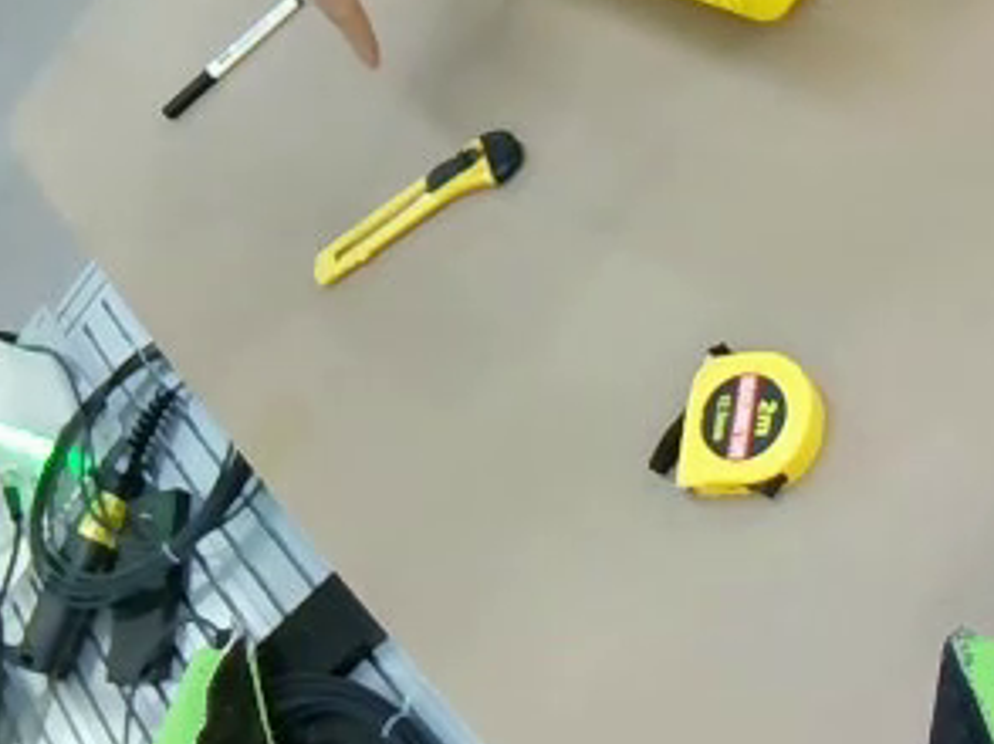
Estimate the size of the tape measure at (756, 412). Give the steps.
Actual size ≈ 6.6 cm
Endpoints: (713, 496), (787, 355)
Size in the image = √((787 − 713)² + (496 − 355)²) = 159 px
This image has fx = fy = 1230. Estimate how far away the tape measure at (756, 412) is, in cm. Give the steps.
Depth = focal length × actual size ÷ size in the image = 1230 × 6.6 ÷ 159 = 51.1 cm
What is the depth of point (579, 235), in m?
0.62
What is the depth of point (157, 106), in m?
0.91
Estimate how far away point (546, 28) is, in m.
0.71
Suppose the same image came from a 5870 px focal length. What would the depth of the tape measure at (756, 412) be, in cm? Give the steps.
Depth = focal length × actual size ÷ size in the image = 5870 × 6.6 ÷ 159 = 243.7 cm
